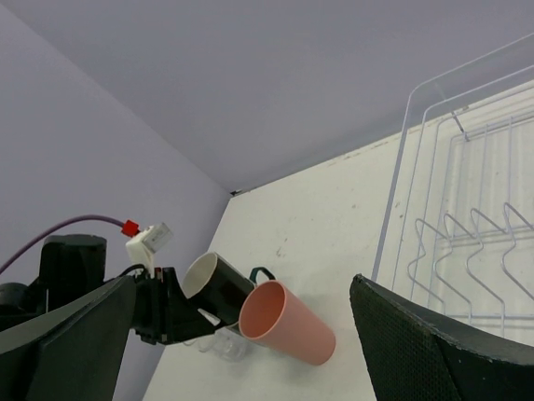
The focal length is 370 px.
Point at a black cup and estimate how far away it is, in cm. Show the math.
Pixel: (215, 288)
Endpoints: (197, 259), (244, 299)
Apparent span = sqrt((244 - 197)**2 + (299 - 259)**2) = 62 px
True span ~ 9.1 cm
Distance from the camera = focal length * true span / apparent span = 370 * 9.1 / 62 = 54.3 cm
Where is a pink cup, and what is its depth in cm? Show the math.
Pixel: (307, 340)
Endpoints: (247, 296), (322, 362)
Apparent span = sqrt((322 - 247)**2 + (362 - 296)**2) = 100 px
True span ~ 14.2 cm
Distance from the camera = focal length * true span / apparent span = 370 * 14.2 / 100 = 52.5 cm
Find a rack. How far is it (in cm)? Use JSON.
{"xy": [456, 251], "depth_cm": 47.4}
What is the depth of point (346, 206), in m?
0.69
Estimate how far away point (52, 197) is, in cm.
82.1
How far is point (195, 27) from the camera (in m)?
0.70
